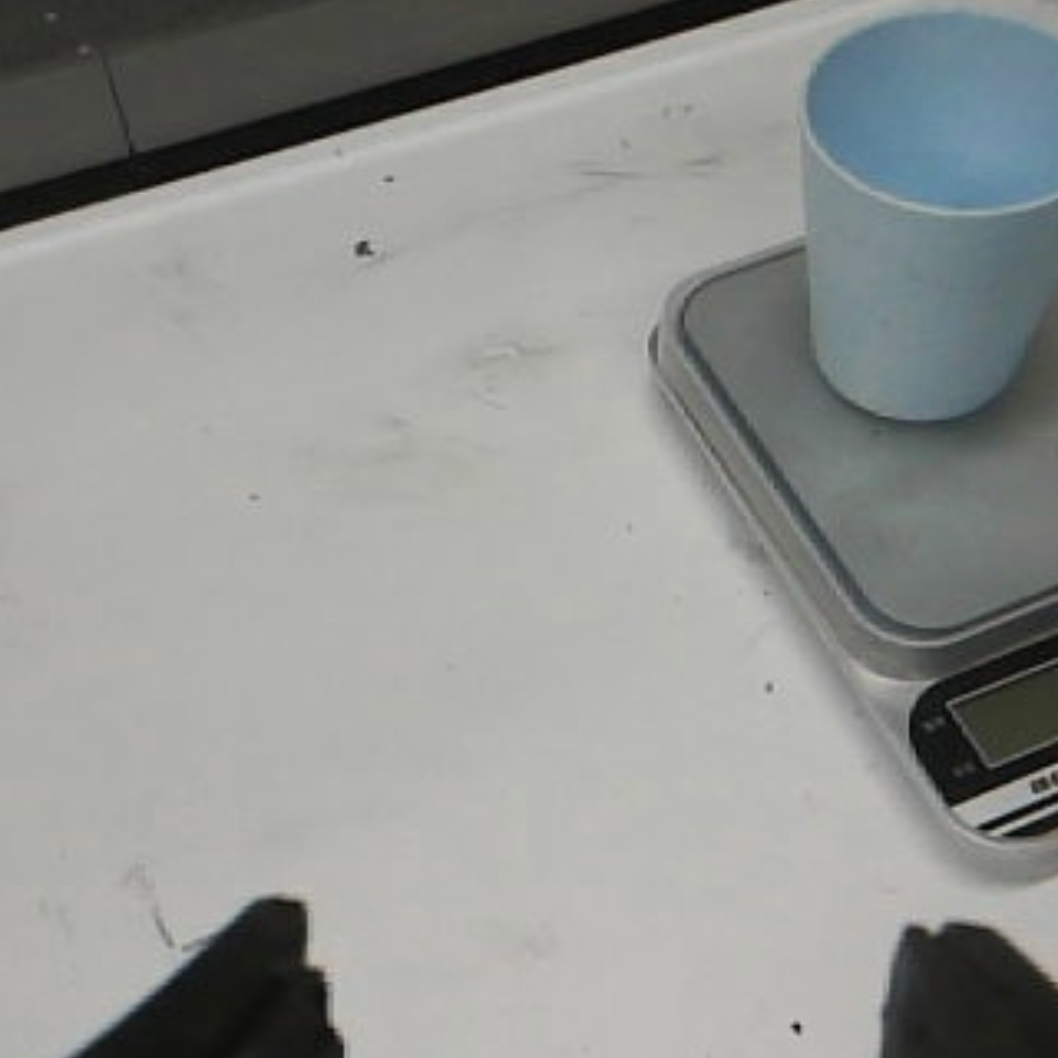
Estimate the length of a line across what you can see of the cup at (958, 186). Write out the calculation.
Real size ≈ 10.0 cm
Endpoints: (958, 11), (958, 414)
Size in pixels = 414 - 11 = 403 px
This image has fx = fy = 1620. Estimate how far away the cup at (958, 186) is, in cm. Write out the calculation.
Depth = focal length * real size / size in pixels = 1620 * 10.0 / 403 = 40.2 cm
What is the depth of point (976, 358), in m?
0.42
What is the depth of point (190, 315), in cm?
52.2
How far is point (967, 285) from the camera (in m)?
0.39
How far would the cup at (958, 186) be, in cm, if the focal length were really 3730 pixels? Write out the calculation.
Depth = focal length * real size / size in pixels = 3730 * 10.0 / 403 = 92.6 cm
